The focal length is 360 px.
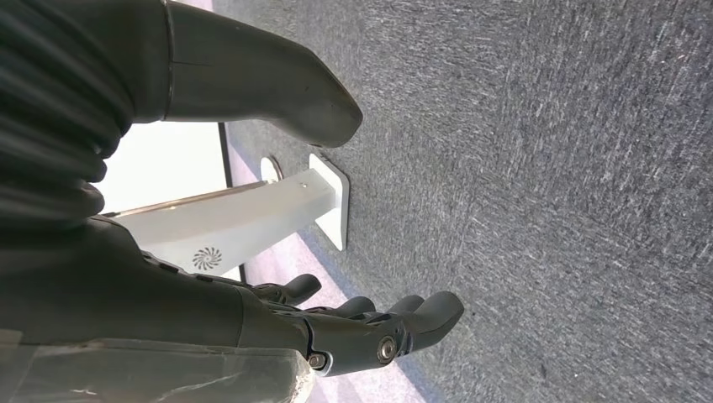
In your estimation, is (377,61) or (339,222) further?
(339,222)

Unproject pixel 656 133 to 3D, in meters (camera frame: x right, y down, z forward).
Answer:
(0.470, -0.113, 0.560)

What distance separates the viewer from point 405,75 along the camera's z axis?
1.05 m

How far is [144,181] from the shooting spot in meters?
3.46

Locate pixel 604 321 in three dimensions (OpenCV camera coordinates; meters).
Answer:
(0.495, 0.230, 0.712)

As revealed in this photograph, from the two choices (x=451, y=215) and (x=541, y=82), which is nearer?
(x=541, y=82)

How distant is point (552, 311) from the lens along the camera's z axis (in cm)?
81.3

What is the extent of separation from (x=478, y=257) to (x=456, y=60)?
1.673ft

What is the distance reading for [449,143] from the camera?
0.96m

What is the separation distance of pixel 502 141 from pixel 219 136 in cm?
342.0

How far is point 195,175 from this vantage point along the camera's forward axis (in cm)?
373.5

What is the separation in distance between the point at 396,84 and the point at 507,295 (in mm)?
676

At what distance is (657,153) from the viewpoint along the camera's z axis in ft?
1.85

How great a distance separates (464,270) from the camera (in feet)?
3.42

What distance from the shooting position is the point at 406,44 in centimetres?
101.0

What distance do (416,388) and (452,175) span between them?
1.00 meters

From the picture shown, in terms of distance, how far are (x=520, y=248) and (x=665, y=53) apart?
1.513 ft

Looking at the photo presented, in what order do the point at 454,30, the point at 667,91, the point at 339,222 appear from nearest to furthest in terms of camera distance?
the point at 667,91 < the point at 454,30 < the point at 339,222

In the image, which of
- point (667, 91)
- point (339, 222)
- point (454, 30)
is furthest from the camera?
point (339, 222)

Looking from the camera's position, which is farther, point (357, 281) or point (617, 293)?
point (357, 281)

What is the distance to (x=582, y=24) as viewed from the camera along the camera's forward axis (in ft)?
2.00

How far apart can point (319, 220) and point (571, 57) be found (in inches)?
54.35

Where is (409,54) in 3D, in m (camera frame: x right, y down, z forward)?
(0.152, -0.427, 1.016)
